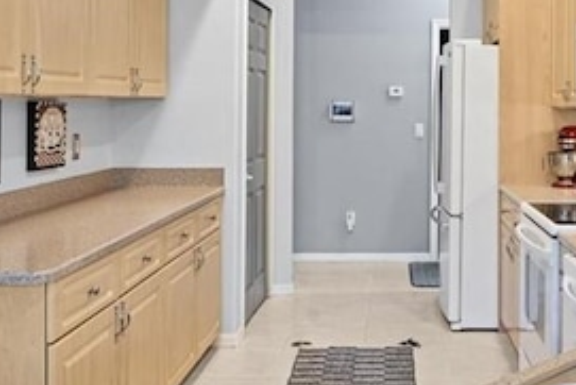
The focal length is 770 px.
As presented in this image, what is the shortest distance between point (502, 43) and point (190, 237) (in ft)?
7.14

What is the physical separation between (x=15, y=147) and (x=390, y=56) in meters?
3.77

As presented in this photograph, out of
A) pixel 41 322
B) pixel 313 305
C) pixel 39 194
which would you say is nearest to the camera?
pixel 41 322

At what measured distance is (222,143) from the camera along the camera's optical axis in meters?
4.49

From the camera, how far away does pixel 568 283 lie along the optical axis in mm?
2684

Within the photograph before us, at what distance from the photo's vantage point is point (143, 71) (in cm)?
414

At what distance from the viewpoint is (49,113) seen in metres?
3.71

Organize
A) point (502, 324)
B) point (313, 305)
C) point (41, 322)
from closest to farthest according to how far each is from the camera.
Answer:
point (41, 322) → point (502, 324) → point (313, 305)

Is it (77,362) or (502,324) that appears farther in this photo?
(502,324)

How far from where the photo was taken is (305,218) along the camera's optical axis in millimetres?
6813

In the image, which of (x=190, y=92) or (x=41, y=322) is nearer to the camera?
(x=41, y=322)

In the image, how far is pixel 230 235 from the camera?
460cm

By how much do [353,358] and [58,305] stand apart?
220 cm

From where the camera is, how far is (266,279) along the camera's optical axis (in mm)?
5644

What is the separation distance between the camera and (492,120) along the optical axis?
4487 millimetres

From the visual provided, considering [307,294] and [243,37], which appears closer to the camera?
[243,37]

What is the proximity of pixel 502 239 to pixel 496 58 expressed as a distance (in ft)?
3.55

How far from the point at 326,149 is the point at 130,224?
12.0ft

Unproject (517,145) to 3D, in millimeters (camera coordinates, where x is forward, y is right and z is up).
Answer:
(4545, 1400, 280)

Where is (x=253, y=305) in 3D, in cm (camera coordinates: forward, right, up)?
(522, -20, -72)

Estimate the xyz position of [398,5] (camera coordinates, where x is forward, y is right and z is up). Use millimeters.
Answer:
(6464, 948, 1615)

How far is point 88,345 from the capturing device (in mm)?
2696

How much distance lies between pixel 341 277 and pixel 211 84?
2335 millimetres
